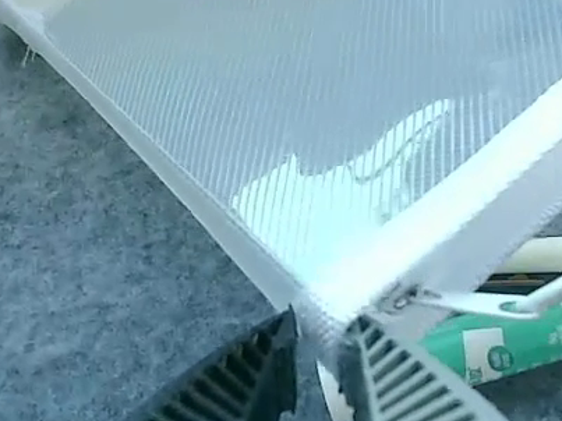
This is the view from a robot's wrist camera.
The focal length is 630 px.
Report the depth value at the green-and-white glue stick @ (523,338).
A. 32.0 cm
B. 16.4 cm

B. 16.4 cm

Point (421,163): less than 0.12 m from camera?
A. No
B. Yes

A. No

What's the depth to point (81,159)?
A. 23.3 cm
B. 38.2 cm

A. 23.3 cm

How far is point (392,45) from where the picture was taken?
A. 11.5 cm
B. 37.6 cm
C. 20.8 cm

C. 20.8 cm

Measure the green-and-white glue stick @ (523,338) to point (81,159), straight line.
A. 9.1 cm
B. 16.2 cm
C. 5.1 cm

B. 16.2 cm

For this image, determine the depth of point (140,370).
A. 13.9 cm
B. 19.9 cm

B. 19.9 cm

